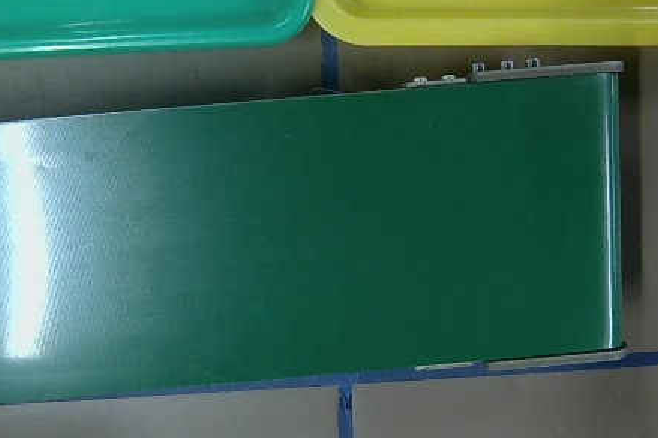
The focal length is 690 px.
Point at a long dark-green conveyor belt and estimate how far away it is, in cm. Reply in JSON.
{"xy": [123, 254], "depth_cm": 37.0}
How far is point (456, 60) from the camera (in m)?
0.423
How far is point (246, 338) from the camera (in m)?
0.379
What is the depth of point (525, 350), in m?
0.384
